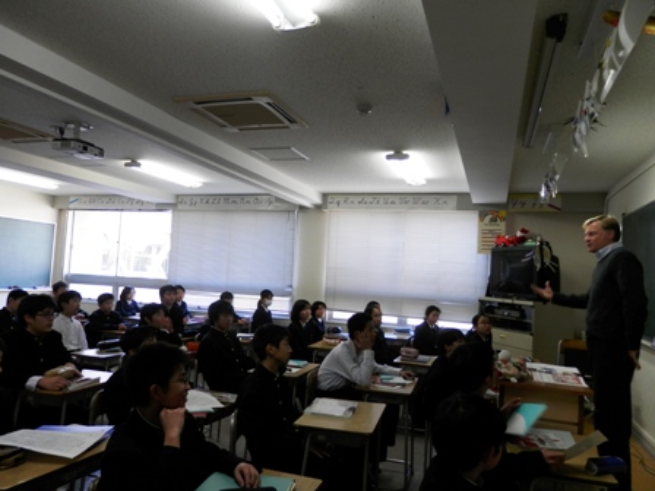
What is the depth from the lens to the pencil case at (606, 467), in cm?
204.8
